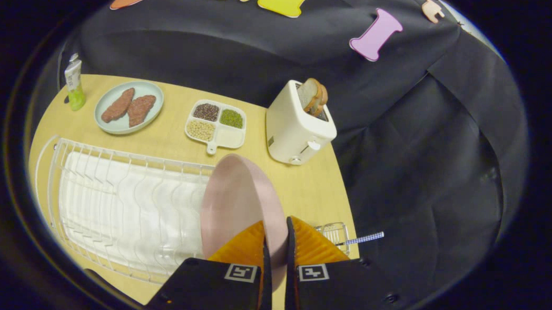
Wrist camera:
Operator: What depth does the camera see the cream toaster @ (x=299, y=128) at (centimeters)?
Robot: 37.3cm
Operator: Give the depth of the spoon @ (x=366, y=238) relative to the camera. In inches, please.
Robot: 10.7in
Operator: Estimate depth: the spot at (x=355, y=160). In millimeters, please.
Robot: 943mm
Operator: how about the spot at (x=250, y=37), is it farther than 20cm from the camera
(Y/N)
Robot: Y
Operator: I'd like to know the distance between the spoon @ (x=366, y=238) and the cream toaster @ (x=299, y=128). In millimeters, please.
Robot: 316mm
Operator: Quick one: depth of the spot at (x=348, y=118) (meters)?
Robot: 0.831m
